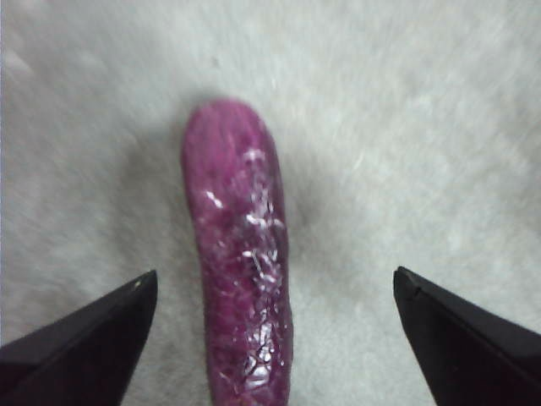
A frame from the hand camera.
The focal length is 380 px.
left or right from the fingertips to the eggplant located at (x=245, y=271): left
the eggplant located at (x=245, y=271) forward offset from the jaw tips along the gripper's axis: 0.007 meters
